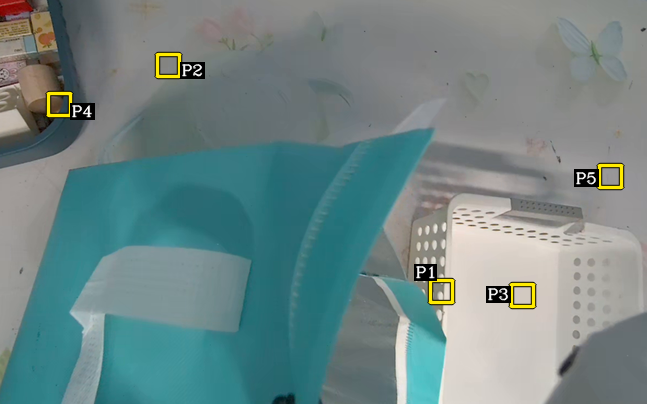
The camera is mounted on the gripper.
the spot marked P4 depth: 30.7 centimetres
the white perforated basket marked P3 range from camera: 44.0 centimetres
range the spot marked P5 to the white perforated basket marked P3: 20.0 centimetres
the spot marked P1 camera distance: 33.7 centimetres
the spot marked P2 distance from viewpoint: 36.6 centimetres
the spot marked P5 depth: 49.9 centimetres
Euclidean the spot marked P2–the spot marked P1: 33.6 centimetres
